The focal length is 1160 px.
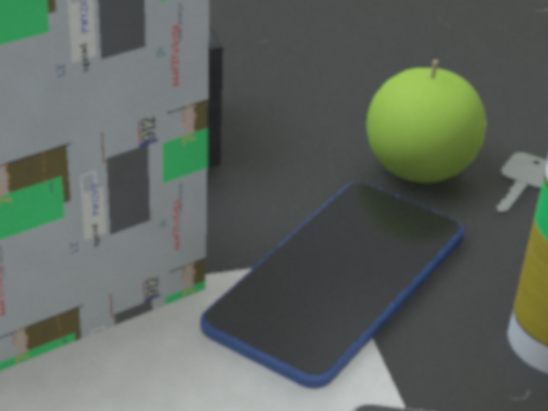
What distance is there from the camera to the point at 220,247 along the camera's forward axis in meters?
0.597

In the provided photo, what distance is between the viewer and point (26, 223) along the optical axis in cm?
48.0

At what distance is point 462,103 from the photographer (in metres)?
0.619

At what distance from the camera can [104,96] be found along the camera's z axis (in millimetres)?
470

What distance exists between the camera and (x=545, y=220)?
1.640 ft

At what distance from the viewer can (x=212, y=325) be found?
53.5cm

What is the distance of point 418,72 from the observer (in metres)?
0.633

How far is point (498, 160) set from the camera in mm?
673
